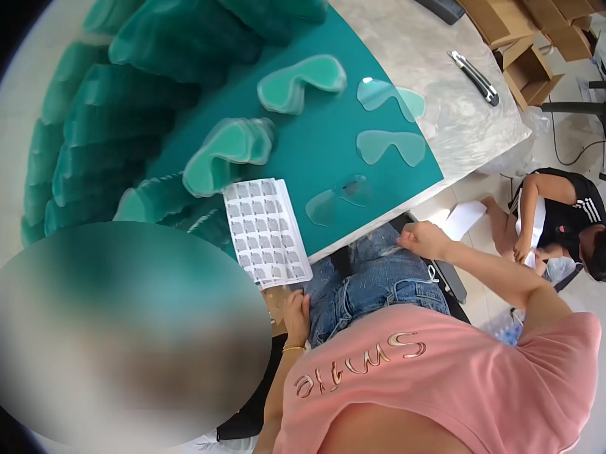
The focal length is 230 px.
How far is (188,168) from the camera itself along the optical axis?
1.261 ft

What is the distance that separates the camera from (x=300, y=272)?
0.572 metres

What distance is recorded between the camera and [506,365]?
0.325 feet

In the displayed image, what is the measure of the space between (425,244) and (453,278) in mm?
368

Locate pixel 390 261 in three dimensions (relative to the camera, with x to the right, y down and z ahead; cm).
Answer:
(18.5, 7.5, 46.9)

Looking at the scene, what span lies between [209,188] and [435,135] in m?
0.484

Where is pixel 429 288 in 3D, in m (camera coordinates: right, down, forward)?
(0.228, 0.113, 0.371)

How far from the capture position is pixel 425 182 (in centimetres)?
47.7

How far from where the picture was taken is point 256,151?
0.381 metres

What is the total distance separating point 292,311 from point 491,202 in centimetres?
132.2

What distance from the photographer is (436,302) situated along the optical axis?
0.344m

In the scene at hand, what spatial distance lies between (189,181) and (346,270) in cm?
51.4

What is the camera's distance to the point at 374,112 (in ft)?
1.437

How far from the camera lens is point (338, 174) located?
50.4 centimetres

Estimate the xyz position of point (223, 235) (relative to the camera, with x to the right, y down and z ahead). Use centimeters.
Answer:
(-19.3, 2.0, 54.6)

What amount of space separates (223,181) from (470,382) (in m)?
0.460

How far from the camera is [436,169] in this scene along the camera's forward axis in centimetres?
45.7
